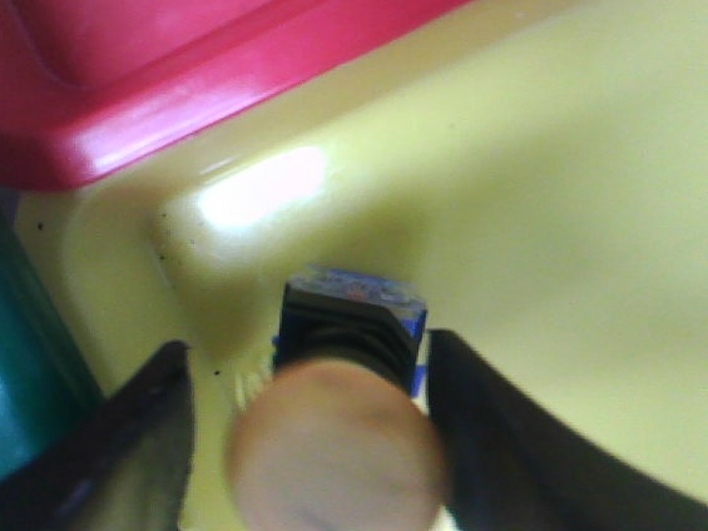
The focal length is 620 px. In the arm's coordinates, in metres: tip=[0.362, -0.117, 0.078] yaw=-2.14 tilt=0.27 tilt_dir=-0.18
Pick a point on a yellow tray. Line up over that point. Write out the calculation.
Yellow tray: pixel (505, 160)
Where the gripper would land: (318, 385)
Gap right in the picture ≈ 0.046 m
Gap up in the picture ≈ 0.040 m
Picture right, in the arm's axes = (cos(yaw), sin(yaw)) = (cos(-2.14), sin(-2.14)) = (-0.539, -0.842)
Picture up, in the arm's axes = (-sin(yaw), cos(yaw)) = (0.842, -0.539)
Move = gap right · picture right + gap up · picture up = 0.046 · (-0.539, -0.842) + 0.040 · (0.842, -0.539) = (0.009, -0.060) m
Target = tip + move = (0.362, -0.117) + (0.009, -0.060) = (0.371, -0.177) m
Distance to move = √(0.009² + (-0.060)²) = 0.061 m
Lined up already (within 0.02 m)? 0.061 ≥ 0.02, so no
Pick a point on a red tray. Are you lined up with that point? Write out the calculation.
Red tray: pixel (79, 49)
Where the gripper would land: (318, 385)
Gap right in the picture ≈ -0.069 m
Gap up in the picture ≈ 0.073 m
Picture right, in the arm's axes = (cos(yaw), sin(yaw)) = (cos(-2.14), sin(-2.14)) = (-0.539, -0.842)
Picture up, in the arm's axes = (-sin(yaw), cos(yaw)) = (0.842, -0.539)
Move = gap right · picture right + gap up · picture up = -0.069 · (-0.539, -0.842) + 0.073 · (0.842, -0.539) = (0.099, 0.019) m
Target = tip + move = (0.362, -0.117) + (0.099, 0.019) = (0.461, -0.098) m
Distance to move = √(0.099² + 0.019²) = 0.101 m
Lined up (within 0.02 m)? 0.101 ≥ 0.02, so no
